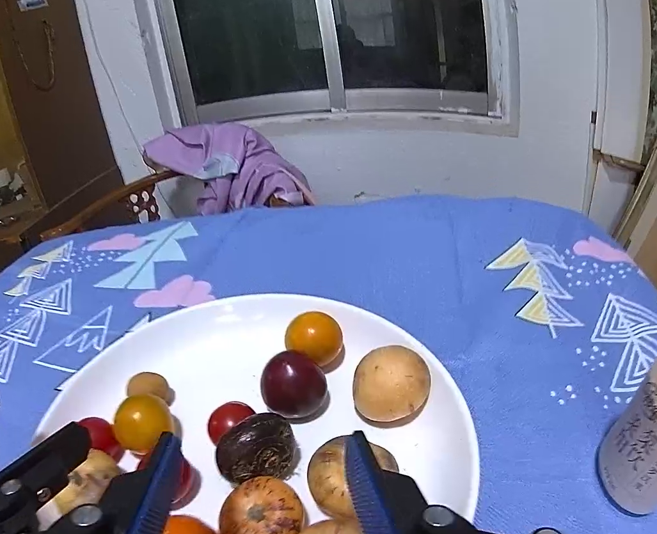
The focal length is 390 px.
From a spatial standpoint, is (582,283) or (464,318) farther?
(582,283)

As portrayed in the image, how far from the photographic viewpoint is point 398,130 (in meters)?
1.194

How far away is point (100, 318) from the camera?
1.116ft

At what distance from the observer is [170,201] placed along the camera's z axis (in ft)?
4.445

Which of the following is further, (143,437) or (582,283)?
(582,283)

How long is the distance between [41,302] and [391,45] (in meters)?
1.237

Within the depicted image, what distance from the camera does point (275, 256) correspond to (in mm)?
399

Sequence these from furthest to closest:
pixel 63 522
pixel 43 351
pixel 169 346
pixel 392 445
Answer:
pixel 43 351 > pixel 169 346 > pixel 392 445 > pixel 63 522

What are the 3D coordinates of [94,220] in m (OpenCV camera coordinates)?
(-0.638, -0.154, 0.957)

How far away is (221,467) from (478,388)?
0.176m

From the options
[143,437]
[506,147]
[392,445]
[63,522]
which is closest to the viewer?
[63,522]

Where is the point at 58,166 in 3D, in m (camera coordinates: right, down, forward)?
(-0.806, -0.355, 0.988)

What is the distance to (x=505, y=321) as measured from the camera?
0.300 metres

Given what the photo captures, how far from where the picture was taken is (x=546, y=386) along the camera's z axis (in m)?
0.243

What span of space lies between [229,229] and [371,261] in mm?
177

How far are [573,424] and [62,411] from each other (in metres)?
0.343

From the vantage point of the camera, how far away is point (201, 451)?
20.7cm

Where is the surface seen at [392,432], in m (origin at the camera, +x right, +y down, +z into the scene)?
(0.040, 0.094, 0.213)

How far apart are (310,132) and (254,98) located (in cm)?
26.5

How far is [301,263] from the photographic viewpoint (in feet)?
1.260

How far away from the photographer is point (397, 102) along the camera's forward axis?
1242mm

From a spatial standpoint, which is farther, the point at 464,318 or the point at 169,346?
the point at 464,318

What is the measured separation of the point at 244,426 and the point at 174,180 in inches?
51.61
